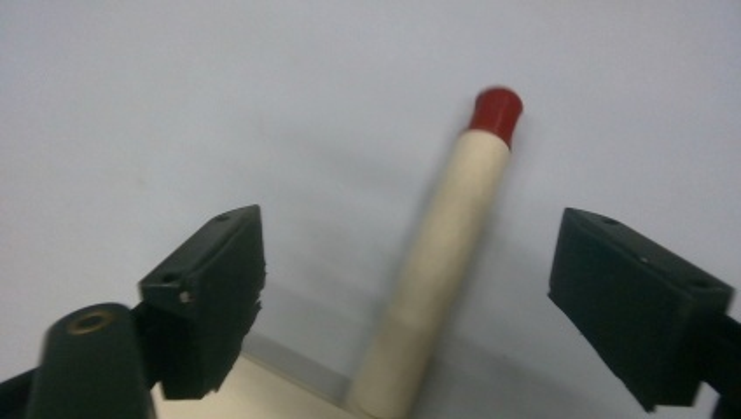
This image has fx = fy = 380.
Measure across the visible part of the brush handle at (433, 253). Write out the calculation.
True size ~ 2.2 cm
Opposite edges: (412, 244), (465, 266)
Size in the image = sqrt((465 - 412)**2 + (266 - 244)**2) = 57 px
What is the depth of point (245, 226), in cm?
8.6
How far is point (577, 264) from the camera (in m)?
0.087
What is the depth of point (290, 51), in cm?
21.4
